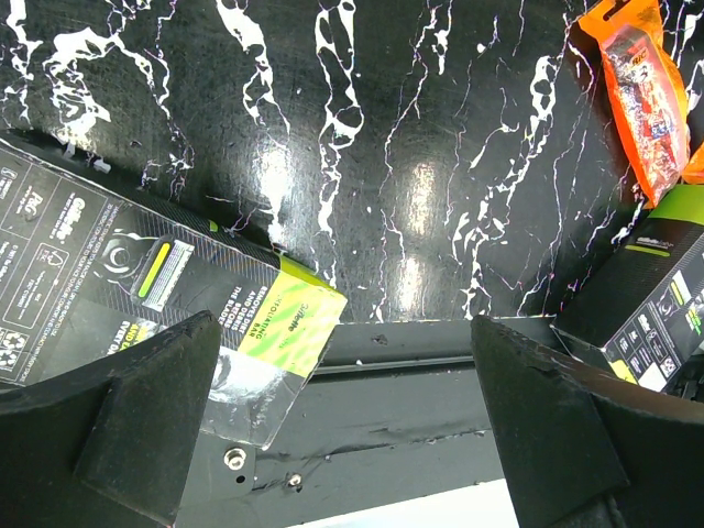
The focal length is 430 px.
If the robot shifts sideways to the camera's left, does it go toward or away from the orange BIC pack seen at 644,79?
Away from.

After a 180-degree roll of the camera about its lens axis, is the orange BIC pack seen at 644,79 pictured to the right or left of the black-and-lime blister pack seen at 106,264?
Left.

